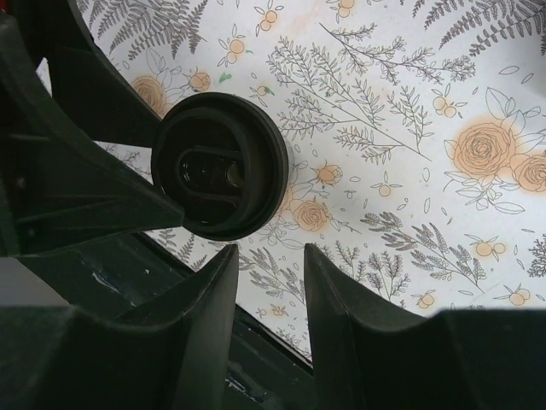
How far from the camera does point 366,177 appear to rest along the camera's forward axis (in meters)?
0.276

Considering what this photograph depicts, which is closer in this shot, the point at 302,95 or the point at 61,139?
the point at 61,139

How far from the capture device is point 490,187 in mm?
254

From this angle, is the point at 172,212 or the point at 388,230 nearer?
the point at 172,212

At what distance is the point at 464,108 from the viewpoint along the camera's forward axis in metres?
0.250

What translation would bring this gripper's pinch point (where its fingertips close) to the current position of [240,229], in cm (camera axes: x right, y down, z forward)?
(-1.8, -0.7, 4.8)

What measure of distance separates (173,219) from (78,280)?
25.4cm

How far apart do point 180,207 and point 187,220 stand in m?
0.015

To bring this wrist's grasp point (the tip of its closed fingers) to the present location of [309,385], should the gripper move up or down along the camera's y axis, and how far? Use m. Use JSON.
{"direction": "down", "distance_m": 0.153}

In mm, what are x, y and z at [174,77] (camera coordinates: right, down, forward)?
(-89, -119, 301)

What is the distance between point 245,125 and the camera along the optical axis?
181mm

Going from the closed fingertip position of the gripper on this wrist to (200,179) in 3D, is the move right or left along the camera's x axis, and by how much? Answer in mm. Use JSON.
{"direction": "left", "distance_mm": 41}

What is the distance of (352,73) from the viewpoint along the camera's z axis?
0.265m

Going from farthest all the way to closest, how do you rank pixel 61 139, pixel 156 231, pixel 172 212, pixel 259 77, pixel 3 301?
pixel 3 301 > pixel 156 231 > pixel 259 77 > pixel 172 212 > pixel 61 139

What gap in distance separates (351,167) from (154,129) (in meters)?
0.156

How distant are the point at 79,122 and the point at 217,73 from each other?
0.123 metres

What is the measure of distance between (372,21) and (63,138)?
23.3 centimetres

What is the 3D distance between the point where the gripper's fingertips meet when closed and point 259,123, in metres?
0.076

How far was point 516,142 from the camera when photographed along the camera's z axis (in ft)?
0.804

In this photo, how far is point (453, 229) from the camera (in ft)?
0.873

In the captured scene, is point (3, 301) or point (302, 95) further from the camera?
point (3, 301)

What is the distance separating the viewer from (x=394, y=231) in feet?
0.911

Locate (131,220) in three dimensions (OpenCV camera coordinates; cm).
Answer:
(-7.5, 0.6, 17.7)

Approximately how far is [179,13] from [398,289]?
30.5 centimetres

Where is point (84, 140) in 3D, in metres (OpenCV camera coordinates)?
(-0.080, -0.029, 0.141)

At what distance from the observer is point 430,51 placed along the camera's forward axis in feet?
0.817

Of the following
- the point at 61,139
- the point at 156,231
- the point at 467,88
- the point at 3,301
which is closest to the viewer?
the point at 61,139
